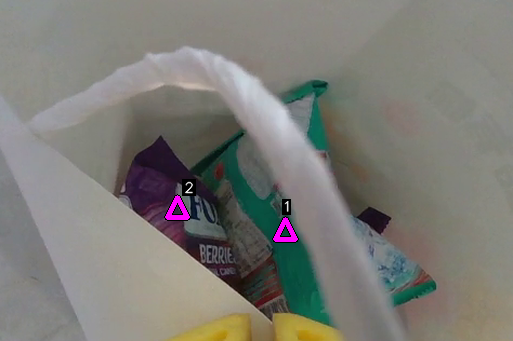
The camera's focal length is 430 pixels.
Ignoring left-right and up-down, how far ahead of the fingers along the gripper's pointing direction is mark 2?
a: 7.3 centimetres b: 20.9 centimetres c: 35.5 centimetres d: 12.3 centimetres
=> d: 12.3 centimetres
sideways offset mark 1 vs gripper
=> right: 1.5 centimetres
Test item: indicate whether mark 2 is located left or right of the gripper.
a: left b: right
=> a: left
